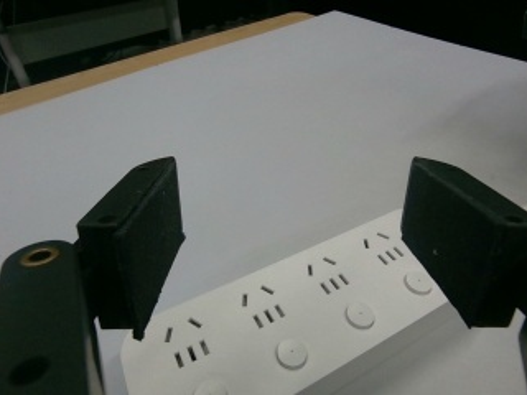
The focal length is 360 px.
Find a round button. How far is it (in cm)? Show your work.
Pixel: (290, 349)
Opposite edges: (277, 354), (307, 354)
Apparent size = 307 - 277 = 30 px
Physical size ~ 1.4 cm
Depth = focal length * physical size / apparent size = 360 * 1.4 / 30 = 16.8 cm
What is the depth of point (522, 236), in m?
0.07
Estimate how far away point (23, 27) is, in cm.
121.8
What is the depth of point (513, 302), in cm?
8.1
